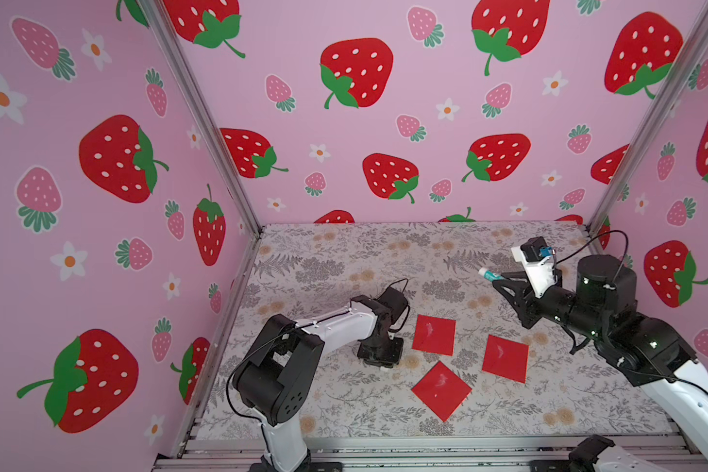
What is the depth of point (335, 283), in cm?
109.6
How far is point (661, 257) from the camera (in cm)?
95.0
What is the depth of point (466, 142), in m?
1.035
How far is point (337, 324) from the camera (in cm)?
58.3
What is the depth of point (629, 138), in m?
1.022
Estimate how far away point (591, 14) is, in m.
0.787
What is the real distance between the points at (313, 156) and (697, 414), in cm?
102.5
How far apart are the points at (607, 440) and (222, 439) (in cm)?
82.0
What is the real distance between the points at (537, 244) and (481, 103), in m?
0.562
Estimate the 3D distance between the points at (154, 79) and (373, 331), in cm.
73.5
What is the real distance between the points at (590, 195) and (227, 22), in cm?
112.7
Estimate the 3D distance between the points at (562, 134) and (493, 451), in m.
0.864
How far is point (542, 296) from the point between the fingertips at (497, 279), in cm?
10.8
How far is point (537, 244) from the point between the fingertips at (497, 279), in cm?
13.7
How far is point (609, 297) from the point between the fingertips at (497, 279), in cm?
22.0
